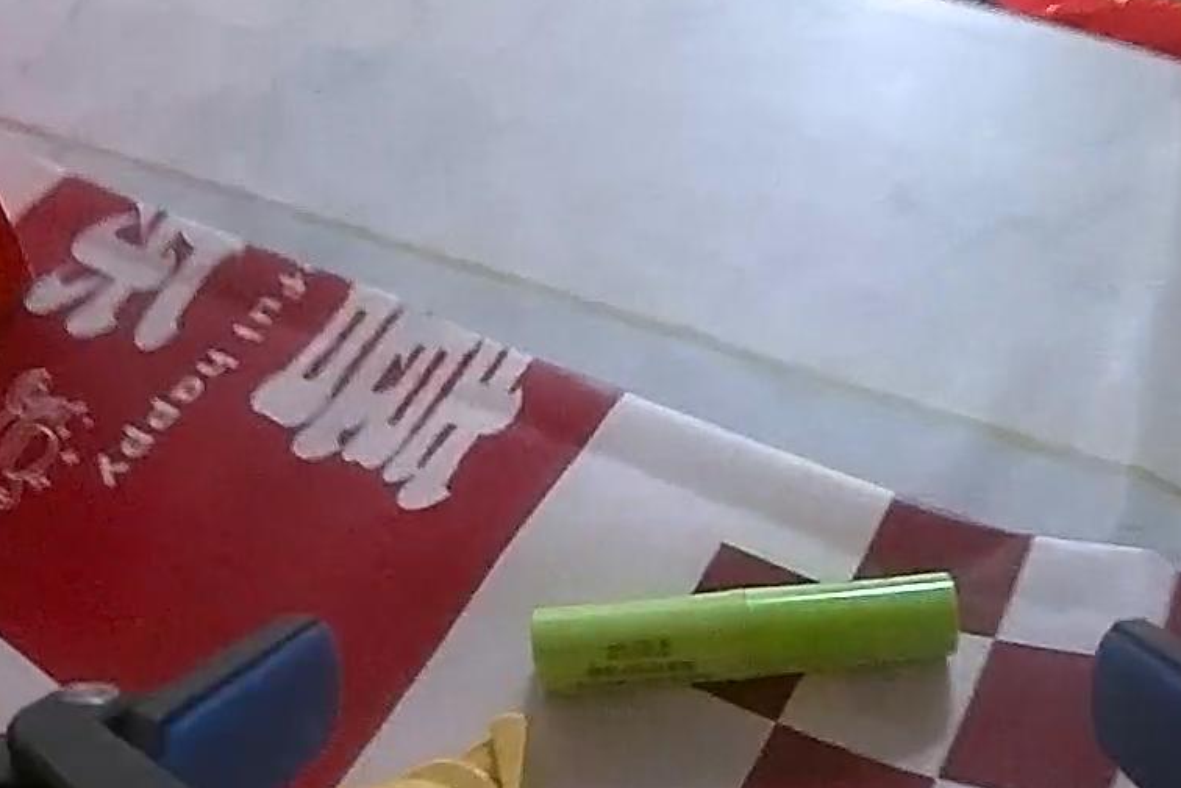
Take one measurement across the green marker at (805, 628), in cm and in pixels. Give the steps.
Actual size: about 8.0 cm
Opposite edges: (533, 652), (958, 615)
Size in pixels = sqrt((958 - 533)^2 + (652 - 615)^2) = 427 px
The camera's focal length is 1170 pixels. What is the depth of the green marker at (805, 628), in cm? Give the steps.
Distance = focal length * actual size / size in pixels = 1170 * 8.0 / 427 = 21.9 cm
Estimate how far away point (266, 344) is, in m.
0.281
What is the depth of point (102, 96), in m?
0.371
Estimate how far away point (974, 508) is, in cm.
24.8
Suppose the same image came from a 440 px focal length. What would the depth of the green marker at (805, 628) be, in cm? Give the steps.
Distance = focal length * actual size / size in pixels = 440 * 8.0 / 427 = 8.2 cm
